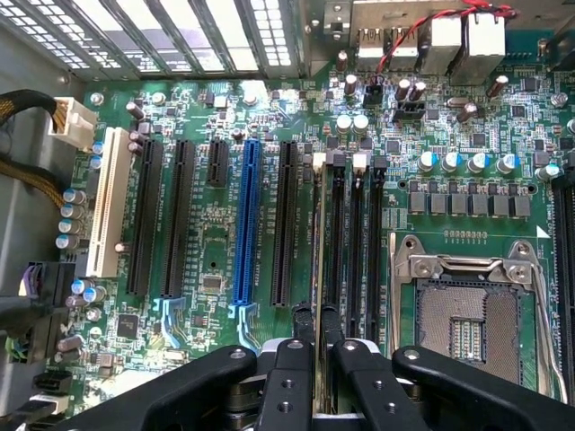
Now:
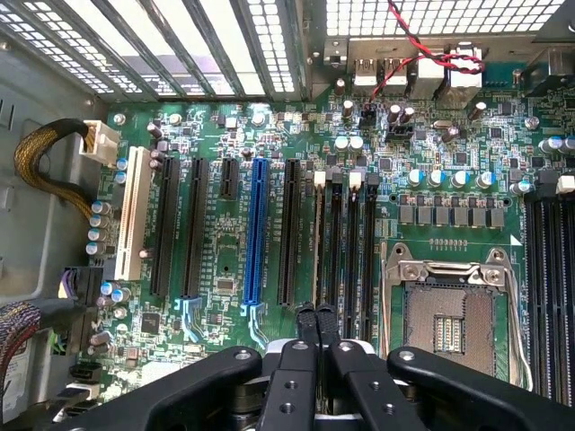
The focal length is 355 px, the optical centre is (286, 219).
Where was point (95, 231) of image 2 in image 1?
[67, 222]
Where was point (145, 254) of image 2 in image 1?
[122, 248]
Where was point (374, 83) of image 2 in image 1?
[380, 54]
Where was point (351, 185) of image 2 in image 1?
[355, 169]
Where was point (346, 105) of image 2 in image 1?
[349, 80]
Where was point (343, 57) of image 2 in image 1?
[346, 25]
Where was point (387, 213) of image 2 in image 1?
[396, 201]
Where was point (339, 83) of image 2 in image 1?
[341, 55]
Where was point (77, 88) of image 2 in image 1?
[49, 63]
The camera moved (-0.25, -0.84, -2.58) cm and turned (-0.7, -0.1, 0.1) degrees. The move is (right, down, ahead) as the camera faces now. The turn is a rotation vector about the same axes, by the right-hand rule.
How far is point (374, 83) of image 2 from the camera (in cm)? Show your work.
Match in image 1: (380, 54)
Lens distortion: small
With the camera's turn undone = (380, 54) rotated by (0.7, 0.1, -0.1) degrees = (381, 48)
Parallax in y = 48 - 83 = -35 px
Pixels from centre = 48 - 219 = -171 px
Depth = (focal length × move down - pixels from centre × move ahead) / parallax = (355 × (-0.84) - (-171) × (-2.58)) / (-35) = (-298.2 - 441.18) / (-35) = -739.38 / (-35) = 21.1 cm
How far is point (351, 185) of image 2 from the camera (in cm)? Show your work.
Match in image 1: (355, 169)
Lens distortion: small
With the camera's turn undone = (355, 169) rotated by (0.7, 0.1, -0.1) degrees = (356, 164)
Parallax in y = 164 - 185 = -21 px
Pixels from centre = 164 - 219 = -55 px
Depth = (focal length × move down - pixels from centre × move ahead) / parallax = (355 × (-0.84) - (-55) × (-2.58)) / (-21) = (-298.2 - 141.9) / (-21) = -440.1 / (-21) = 21.0 cm
